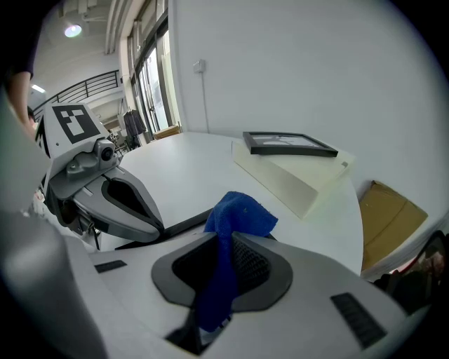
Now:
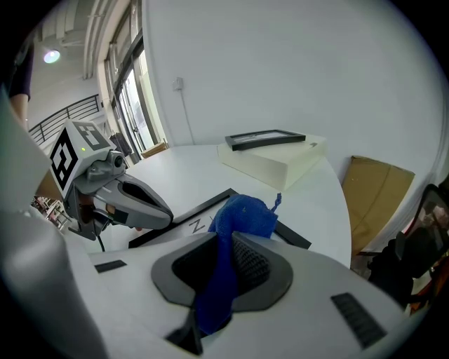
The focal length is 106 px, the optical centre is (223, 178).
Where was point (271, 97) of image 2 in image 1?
[301, 95]
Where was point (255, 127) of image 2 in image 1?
[278, 126]
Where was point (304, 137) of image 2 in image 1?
[336, 152]
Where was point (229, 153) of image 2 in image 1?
[246, 154]
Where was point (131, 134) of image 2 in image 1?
[147, 113]
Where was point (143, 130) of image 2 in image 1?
[159, 110]
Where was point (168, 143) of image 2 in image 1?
[182, 127]
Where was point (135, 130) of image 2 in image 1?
[152, 109]
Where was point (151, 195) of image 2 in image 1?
[142, 199]
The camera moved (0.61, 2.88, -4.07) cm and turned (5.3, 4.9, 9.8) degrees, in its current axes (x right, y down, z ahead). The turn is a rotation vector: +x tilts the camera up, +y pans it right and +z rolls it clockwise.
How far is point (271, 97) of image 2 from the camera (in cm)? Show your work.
Same point in image 1: (301, 95)
Lens distortion: too large to triangulate
Depth ≈ 40.9 cm
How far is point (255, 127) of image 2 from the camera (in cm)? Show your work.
Same point in image 1: (278, 126)
Lens distortion: too large to triangulate
Depth ≈ 53.0 cm
